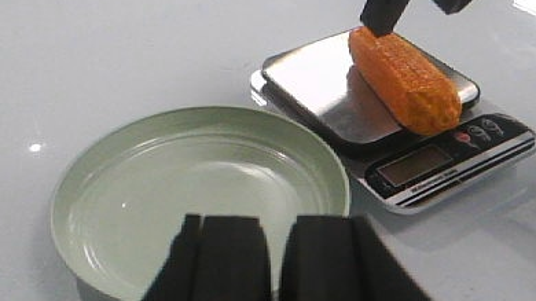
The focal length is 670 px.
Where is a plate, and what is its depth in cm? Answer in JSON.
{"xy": [206, 160], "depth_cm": 51.2}
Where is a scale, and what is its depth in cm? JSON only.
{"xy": [312, 84], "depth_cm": 54.2}
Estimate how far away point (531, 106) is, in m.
0.584
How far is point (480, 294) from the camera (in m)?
0.419
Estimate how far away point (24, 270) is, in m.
0.434
